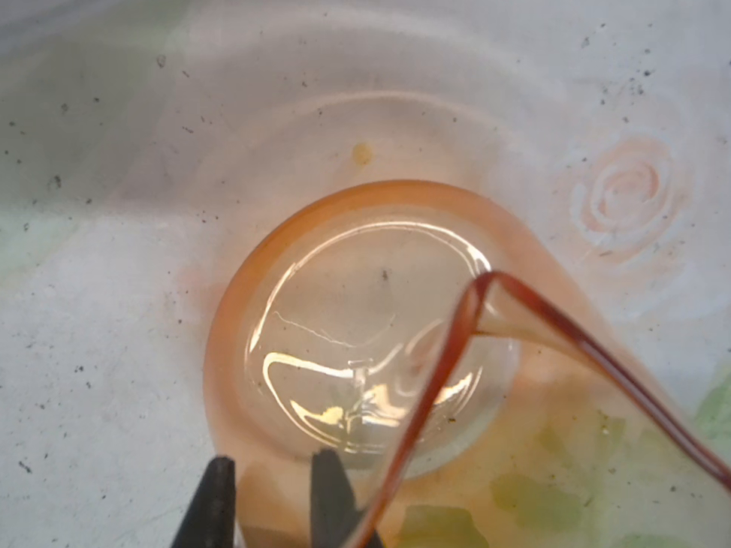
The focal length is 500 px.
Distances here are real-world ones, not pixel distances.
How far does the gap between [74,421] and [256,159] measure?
0.091 meters

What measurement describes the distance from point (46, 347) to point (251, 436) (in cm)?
6.7

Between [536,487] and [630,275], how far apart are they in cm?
7.6

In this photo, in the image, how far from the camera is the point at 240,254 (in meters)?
0.144

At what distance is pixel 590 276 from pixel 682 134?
0.164ft

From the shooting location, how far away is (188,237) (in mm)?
138

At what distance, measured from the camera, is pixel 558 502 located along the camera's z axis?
207 millimetres

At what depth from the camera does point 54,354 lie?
13.7 centimetres

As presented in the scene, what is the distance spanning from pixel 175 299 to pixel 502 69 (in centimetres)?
11.4

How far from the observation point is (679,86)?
0.558 feet

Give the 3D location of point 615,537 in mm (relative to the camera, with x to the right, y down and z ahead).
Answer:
(88, 88, 220)

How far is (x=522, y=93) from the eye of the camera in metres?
0.155

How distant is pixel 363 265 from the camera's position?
0.156m

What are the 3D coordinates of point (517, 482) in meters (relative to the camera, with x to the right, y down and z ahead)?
(0.050, 0.066, 0.199)

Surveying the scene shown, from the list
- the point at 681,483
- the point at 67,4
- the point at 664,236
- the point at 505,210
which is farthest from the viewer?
the point at 681,483

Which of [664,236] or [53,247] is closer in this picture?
[53,247]

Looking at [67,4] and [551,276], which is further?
[551,276]

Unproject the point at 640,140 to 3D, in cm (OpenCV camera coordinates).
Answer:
(8.4, -4.1, 17.2)

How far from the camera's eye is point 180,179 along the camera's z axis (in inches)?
5.21

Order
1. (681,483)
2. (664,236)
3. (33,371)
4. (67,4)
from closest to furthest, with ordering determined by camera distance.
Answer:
(67,4)
(33,371)
(664,236)
(681,483)

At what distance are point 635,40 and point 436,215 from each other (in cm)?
7.7

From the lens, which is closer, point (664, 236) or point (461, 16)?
point (461, 16)

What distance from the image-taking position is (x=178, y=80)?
4.89 inches
